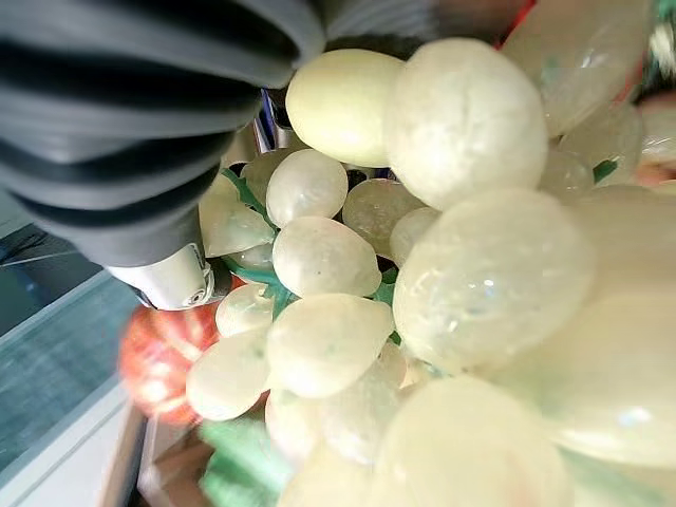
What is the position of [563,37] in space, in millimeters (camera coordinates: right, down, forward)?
(49, -46, 67)

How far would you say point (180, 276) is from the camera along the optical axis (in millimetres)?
83

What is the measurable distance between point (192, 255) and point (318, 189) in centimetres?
3.6

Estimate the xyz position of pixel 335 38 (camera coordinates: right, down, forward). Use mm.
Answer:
(3, -41, 61)

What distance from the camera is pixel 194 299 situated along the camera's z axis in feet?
0.314

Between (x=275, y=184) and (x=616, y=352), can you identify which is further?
(x=275, y=184)

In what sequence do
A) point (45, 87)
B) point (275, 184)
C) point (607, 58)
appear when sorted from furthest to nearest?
point (275, 184) > point (607, 58) > point (45, 87)

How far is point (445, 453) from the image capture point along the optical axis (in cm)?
5.0

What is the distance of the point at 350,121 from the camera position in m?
0.066

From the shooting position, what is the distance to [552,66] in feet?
0.222

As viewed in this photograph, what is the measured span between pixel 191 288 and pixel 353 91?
0.063 meters

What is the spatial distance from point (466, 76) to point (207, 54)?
0.038m

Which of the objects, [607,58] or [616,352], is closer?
[616,352]

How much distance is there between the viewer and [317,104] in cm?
6.8

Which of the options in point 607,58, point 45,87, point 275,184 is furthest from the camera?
point 275,184

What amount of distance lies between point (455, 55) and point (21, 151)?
6.6 cm

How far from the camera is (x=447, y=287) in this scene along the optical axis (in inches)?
2.26

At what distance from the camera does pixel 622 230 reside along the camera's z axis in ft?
0.154

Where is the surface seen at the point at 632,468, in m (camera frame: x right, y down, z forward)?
(0.041, 0.026, 0.043)

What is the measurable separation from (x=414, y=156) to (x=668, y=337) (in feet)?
0.140

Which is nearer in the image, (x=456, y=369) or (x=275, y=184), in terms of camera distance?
(x=456, y=369)

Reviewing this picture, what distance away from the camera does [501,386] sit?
5.6 centimetres
